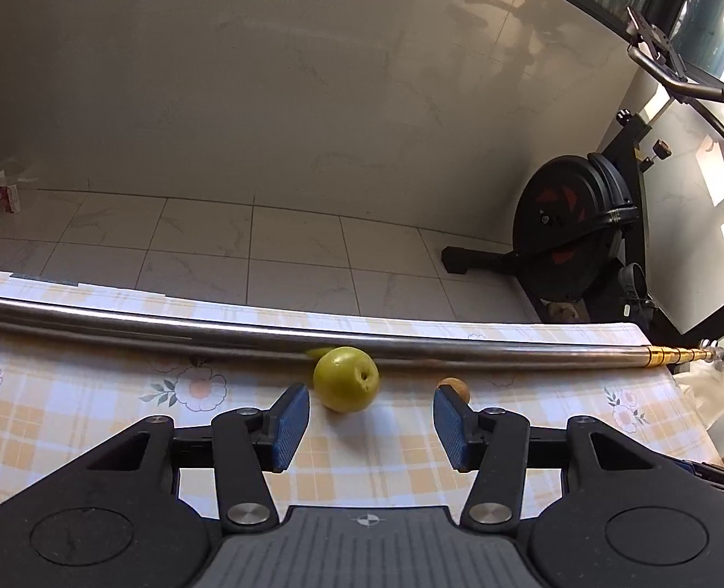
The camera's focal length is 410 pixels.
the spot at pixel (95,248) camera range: 984 mm
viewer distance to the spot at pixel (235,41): 933 mm
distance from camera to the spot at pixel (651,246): 1080 mm
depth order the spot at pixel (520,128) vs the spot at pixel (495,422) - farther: The spot at pixel (520,128)
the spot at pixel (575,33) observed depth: 1012 mm
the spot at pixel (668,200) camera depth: 1021 mm
